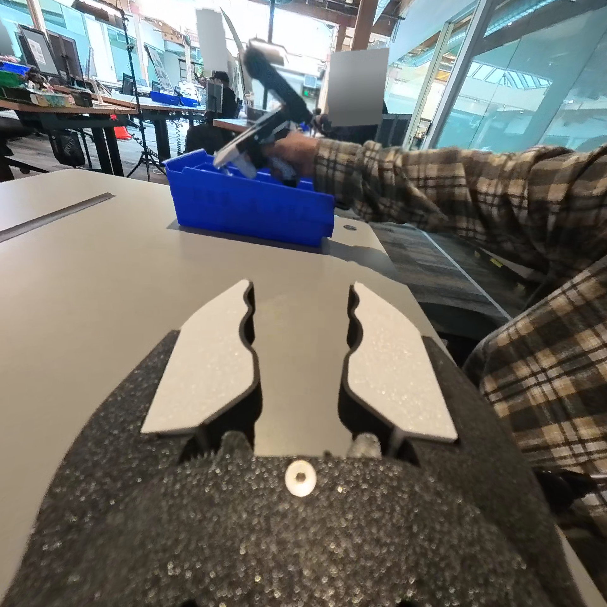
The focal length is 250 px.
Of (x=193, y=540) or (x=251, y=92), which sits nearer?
(x=193, y=540)

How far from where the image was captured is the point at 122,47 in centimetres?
449.8

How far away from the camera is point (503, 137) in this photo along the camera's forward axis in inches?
114.35

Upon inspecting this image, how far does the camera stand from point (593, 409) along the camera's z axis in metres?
0.233

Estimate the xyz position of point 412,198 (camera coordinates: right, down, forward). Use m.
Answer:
(0.168, -0.162, 0.392)

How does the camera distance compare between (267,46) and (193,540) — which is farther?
(267,46)

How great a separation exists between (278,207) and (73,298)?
0.311 m

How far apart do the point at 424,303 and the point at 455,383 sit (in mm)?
438

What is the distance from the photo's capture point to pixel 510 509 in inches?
1.94

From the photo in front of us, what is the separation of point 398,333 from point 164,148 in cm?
459.0

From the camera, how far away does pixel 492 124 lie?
3.027 meters

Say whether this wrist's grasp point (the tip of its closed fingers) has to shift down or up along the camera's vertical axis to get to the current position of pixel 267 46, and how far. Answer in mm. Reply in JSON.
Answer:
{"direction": "up", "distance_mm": 2047}

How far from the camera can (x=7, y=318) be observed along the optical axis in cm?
23.7

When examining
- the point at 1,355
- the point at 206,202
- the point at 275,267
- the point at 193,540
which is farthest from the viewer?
the point at 206,202

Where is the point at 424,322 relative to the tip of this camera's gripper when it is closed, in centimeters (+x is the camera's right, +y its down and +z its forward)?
(16.9, 3.6, 21.1)

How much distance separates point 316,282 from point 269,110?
165.3 centimetres

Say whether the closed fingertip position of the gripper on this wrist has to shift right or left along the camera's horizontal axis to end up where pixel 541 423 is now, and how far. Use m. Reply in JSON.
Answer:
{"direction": "right", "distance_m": 0.246}

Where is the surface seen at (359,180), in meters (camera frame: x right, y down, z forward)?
(0.090, -0.198, 0.409)

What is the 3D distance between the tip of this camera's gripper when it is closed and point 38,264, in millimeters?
362

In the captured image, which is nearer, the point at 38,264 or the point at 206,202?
the point at 38,264

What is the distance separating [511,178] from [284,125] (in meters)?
0.341

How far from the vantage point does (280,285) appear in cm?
36.8

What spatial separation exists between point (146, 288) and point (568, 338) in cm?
47.2

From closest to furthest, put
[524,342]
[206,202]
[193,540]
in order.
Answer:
[193,540], [524,342], [206,202]

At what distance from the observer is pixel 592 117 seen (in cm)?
214.1

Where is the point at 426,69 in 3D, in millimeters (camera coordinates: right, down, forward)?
(2052, -3901, 4244)

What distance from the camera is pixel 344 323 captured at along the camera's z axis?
12.69 inches
